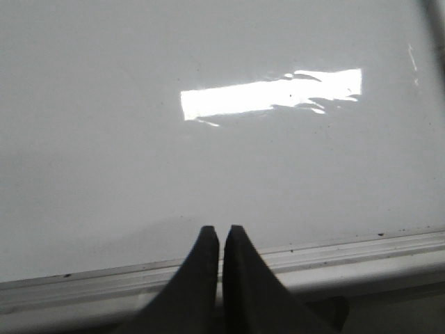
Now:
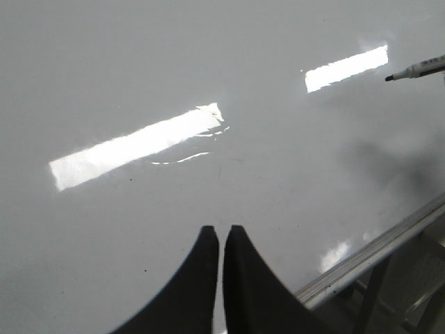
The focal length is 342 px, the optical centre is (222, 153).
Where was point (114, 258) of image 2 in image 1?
[250, 65]
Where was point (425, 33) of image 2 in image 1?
out of view
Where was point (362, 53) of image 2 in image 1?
out of view
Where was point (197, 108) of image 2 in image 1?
out of view
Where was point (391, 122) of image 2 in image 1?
out of view
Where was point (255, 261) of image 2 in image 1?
on the gripper
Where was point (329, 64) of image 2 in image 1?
out of view
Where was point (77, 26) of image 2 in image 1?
out of view
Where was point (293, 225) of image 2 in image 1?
out of view
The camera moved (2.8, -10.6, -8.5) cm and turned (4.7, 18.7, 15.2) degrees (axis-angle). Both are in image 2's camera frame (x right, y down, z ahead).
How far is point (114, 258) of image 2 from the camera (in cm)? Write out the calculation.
In image 1: (250, 65)
Lens distortion: small
With the camera's turn undone = (250, 65) rotated by (-4.7, -18.7, -15.2) degrees = (117, 102)
Shift in y = 102 − 258 = -156 px
Pixels from centre = 102 − 153 = -51 px
Depth = (focal length × move down − pixels from centre × move ahead) ÷ shift = (342 × (-10.6) − (-51) × (-8.5)) ÷ (-156) = (-3625.2 − 433.5) ÷ (-156) = -4058.7 ÷ (-156) = 26.0 cm
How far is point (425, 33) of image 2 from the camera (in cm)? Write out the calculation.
In image 1: out of view, so can't triangulate
Estimated depth ≈ 55.7 cm
